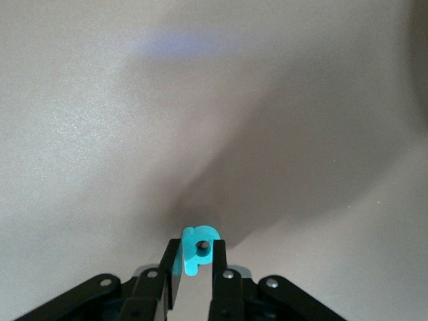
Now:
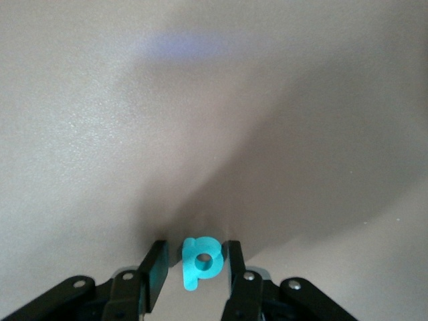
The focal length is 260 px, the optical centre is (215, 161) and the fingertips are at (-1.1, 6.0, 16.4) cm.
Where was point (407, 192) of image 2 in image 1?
[386, 176]
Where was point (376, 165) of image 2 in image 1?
[356, 153]
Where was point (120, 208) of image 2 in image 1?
[123, 203]
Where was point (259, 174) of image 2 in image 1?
[249, 165]
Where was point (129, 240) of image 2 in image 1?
[132, 232]
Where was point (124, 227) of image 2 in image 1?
[127, 219]
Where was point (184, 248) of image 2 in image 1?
[184, 237]
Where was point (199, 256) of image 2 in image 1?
[198, 243]
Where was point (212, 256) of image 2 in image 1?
[210, 243]
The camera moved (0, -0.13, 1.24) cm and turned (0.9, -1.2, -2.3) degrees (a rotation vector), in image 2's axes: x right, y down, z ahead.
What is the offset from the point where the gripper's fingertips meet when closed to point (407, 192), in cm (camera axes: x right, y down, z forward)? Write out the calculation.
Same point in image 1: (386, 176)
Lens distortion: small
Without the rotation = (386, 176) rotated by (-0.9, 1.2, 2.3) degrees = (393, 187)
Shift in x = 393 - 407 = -14 px
Pixels from centre = 393 - 215 = 178 px
Depth = (focal length × move right - pixels from centre × move ahead) / shift = (260 × 0 - 178 × 1.24) / (-14) = (0 - 220.72) / (-14) = -220.72 / (-14) = 15.8 cm
Right of the camera = (x - centre x) × depth / focal length = (407 - 215) × 15.8 / 260 = 11.7 cm
Down from the camera = (y - centre y) × depth / focal length = (192 - 161) × 15.8 / 260 = 1.9 cm
From the fingertips = (right, down, depth) - fingertips = (11.7, 1.9, 15.8) - (-1.1, 6.0, 16.4) = (12.8, -4.1, -0.6) cm
Between the fingers? no
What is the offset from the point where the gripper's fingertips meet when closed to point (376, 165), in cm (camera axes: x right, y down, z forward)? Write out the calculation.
Same point in image 1: (356, 153)
Lens distortion: small
Without the rotation = (356, 153) rotated by (-0.9, 1.2, 2.3) degrees = (363, 163)
Shift in x = 363 - 376 = -13 px
Pixels from centre = 363 - 215 = 148 px
Depth = (focal length × move right - pixels from centre × move ahead) / shift = (260 × 0 - 148 × 1.24) / (-13) = (0 - 183.52) / (-13) = -183.52 / (-13) = 14.1 cm
Right of the camera = (x - centre x) × depth / focal length = (376 - 215) × 14.1 / 260 = 8.7 cm
Down from the camera = (y - centre y) × depth / focal length = (165 - 161) × 14.1 / 260 = 0.2 cm
From the fingertips = (right, down, depth) - fingertips = (8.7, 0.2, 14.1) - (-1.1, 6.0, 16.4) = (9.8, -5.8, -2.3) cm
Between the fingers? no
